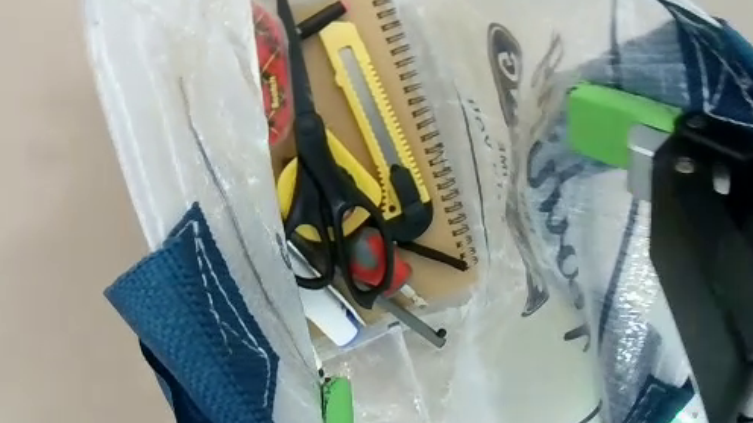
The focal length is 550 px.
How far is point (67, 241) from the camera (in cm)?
33.7
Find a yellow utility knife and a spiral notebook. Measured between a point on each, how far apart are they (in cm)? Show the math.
Yellow utility knife: pixel (407, 206), depth ≈ 34.8 cm
Spiral notebook: pixel (437, 282), depth ≈ 38.0 cm
Difference across the image ≈ 5.7 cm
Depth difference = 38.0 − 34.8 = 3.2 cm
Total distance = √(difference across the image² + depth difference²) = √(5.7² + 3.2²) = 6.5 cm
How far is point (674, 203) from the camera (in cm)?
9.0
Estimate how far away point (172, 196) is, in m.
0.104
